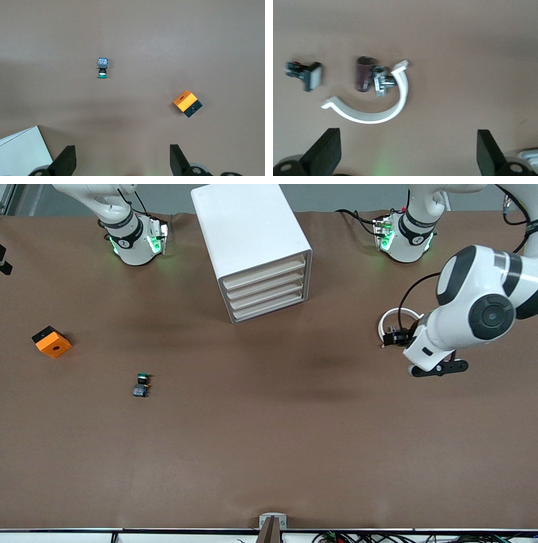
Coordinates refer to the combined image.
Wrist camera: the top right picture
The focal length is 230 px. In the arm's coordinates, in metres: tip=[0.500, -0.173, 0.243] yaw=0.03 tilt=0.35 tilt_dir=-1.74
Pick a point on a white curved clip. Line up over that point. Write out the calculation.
White curved clip: at (373, 119)
Going straight down, the gripper lands at: (426, 29)
Error right in the image ≈ -0.111 m
Error up in the image ≈ -0.188 m
Image right, in the arm's axes = (cos(yaw), sin(yaw)) = (cos(0.03), sin(0.03)) = (1.000, 0.030)
Image up, in the arm's axes = (-sin(yaw), cos(yaw)) = (-0.030, 1.000)
Move = error right × image right + error up × image up = -0.111 × (1.000, 0.030) + (-0.188) × (-0.030, 1.000) = (-0.105, -0.191) m
Target = tip + move = (0.500, -0.173) + (-0.105, -0.191) = (0.395, -0.364) m
Distance to move = √((-0.105)² + (-0.191)²) = 0.218 m
Lined up to begin with (within 0.02 m)? 0.218 ≥ 0.02, so no
